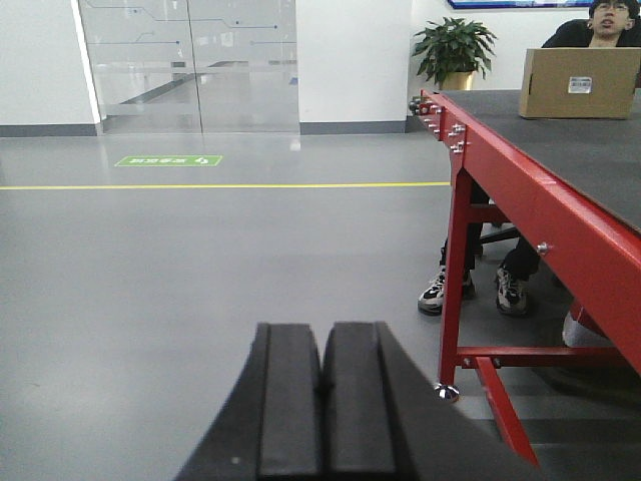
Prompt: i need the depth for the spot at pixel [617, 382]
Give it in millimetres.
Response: 1425 millimetres

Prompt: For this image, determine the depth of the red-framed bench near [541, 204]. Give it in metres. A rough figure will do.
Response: 0.75 metres

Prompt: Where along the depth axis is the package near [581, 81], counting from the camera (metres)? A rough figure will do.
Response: 1.17 metres

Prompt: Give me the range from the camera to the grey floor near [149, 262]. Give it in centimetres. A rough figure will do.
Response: 212 centimetres

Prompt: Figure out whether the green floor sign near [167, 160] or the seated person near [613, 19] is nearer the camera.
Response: the seated person

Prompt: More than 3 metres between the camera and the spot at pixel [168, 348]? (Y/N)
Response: N

